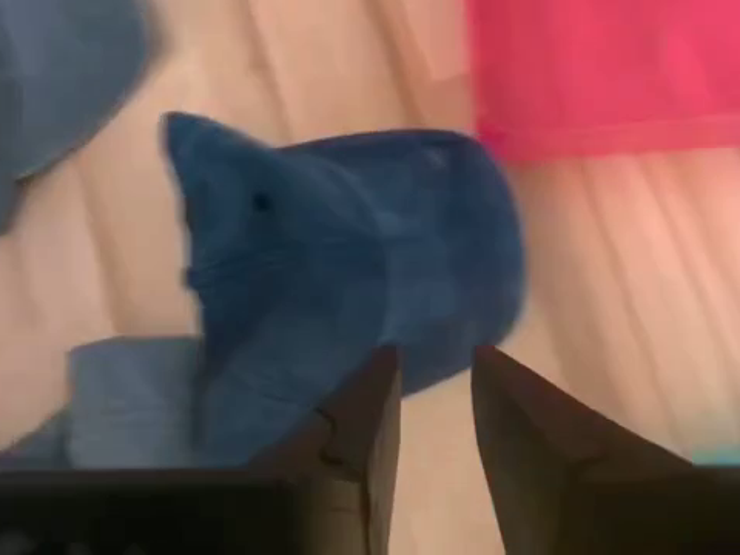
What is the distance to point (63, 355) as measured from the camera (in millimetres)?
319

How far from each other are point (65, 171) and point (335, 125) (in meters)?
0.179

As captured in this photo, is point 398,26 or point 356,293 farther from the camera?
point 398,26

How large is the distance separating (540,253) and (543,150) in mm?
63

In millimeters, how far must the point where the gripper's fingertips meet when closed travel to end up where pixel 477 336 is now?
170

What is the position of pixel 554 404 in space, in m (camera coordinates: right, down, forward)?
(0.028, 0.020, 0.075)

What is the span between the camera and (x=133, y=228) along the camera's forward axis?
32.4cm

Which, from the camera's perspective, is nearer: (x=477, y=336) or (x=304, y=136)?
(x=477, y=336)

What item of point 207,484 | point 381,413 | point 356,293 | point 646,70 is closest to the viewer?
point 207,484

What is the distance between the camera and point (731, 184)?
286 millimetres

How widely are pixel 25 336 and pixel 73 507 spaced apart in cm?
34.9

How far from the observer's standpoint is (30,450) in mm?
308

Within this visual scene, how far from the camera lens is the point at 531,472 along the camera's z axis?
0.074m

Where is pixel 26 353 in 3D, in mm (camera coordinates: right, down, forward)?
(-215, 48, 322)

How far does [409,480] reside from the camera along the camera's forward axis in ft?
0.942

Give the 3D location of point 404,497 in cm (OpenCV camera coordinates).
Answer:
(2.0, 12.7, 28.6)

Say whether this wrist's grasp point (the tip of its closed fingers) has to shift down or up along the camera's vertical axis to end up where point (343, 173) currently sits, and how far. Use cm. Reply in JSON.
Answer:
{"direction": "up", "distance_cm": 7.6}

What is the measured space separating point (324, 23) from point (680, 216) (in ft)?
0.825

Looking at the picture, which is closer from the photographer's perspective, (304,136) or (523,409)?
(523,409)

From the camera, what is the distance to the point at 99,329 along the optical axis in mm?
319

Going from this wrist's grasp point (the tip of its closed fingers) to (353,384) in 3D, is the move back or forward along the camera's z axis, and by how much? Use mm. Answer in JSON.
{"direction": "back", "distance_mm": 25}

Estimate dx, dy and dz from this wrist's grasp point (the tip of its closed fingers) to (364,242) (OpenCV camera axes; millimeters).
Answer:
(-18, -37, 153)

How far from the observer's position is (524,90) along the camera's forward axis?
306 mm

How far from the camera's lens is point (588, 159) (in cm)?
29.7

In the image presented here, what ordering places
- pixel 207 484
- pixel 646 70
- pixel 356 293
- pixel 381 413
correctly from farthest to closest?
pixel 646 70 → pixel 356 293 → pixel 381 413 → pixel 207 484

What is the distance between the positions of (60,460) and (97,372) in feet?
0.257

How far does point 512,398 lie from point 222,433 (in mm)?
215
